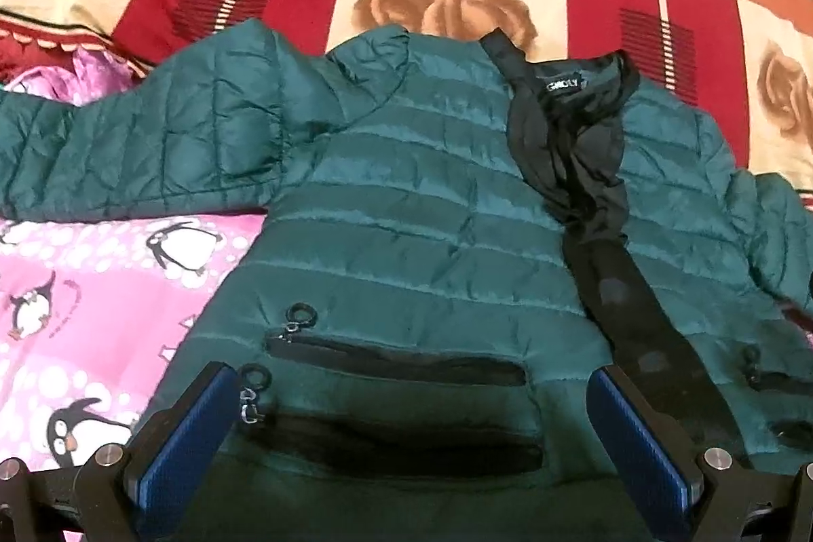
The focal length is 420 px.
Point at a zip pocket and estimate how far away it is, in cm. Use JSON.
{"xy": [336, 355], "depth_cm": 16.9}
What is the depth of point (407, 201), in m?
0.27
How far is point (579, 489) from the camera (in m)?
0.12
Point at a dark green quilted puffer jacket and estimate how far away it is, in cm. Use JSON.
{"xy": [423, 520], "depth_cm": 11.2}
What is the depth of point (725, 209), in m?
0.34
